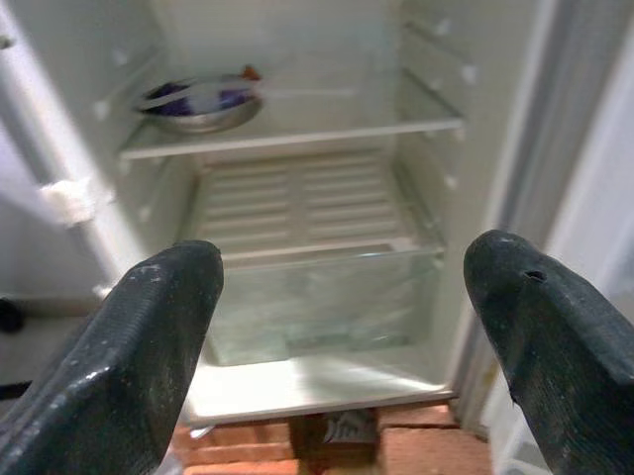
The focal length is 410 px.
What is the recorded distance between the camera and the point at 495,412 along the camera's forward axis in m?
0.480

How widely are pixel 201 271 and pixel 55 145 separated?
32.9 centimetres

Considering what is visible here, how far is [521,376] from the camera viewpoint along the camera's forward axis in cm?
7.8

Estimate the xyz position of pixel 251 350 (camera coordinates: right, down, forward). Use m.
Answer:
(-0.116, 0.191, 0.662)

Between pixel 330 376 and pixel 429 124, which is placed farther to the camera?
pixel 330 376

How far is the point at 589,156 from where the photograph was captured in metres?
0.284

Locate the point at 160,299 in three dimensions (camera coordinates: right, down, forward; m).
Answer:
(-0.027, 0.011, 0.067)

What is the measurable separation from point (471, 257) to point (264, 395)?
1.987 feet

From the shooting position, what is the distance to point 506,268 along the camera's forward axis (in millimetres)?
83

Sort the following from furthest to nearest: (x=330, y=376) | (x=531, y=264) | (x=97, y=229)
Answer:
(x=330, y=376), (x=97, y=229), (x=531, y=264)

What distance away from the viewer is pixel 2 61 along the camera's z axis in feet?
0.944

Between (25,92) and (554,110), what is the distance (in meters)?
0.411

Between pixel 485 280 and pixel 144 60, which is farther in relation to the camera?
pixel 144 60

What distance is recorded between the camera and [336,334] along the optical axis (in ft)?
2.175

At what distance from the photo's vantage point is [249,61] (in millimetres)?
618

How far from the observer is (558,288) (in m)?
0.070

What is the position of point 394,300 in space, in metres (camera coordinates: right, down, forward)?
(0.113, 0.101, 0.620)

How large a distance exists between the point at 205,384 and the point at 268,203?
31.3 cm

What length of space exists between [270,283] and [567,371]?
0.517 metres

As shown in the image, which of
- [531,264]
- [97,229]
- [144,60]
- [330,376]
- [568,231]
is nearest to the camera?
[531,264]

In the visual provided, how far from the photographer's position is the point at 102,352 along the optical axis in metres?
0.057

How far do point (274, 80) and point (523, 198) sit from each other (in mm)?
292

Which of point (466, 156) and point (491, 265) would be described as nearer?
point (491, 265)
